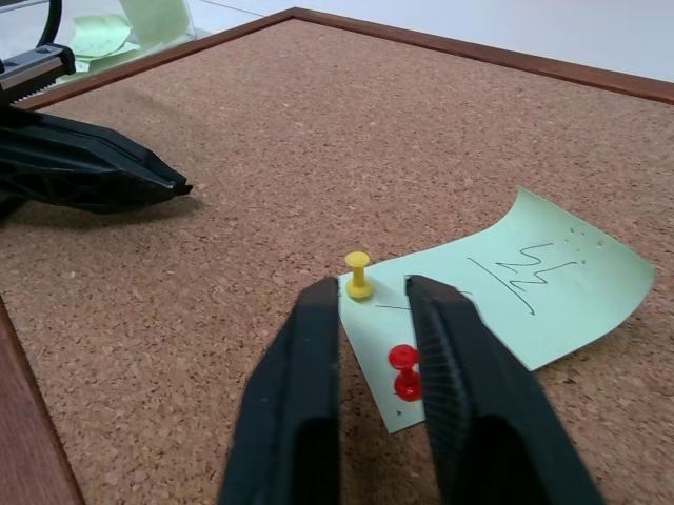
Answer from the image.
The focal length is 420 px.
Q1. Please estimate how far the green note seen at 528,285 lies from the yellow pushpin seen at 359,276.
A1. approx 4.8 cm

Q2. Which sits in front relative to the camera, the yellow pushpin seen at 359,276 or the spot at pixel 81,155?
A2. The yellow pushpin seen at 359,276 is the nearer one.

Q3. Depth check: which is nearer the camera, the spot at pixel 100,394 or the spot at pixel 601,466?
A3. That's the spot at pixel 601,466.

Q4. In this picture, how far from the camera is the red pushpin seen at 403,370?
A4. Depth: 9.9 cm.

Q5. what is distance between the red pushpin seen at 403,370 and the spot at pixel 601,466
A5. My estimate is 4.4 cm.

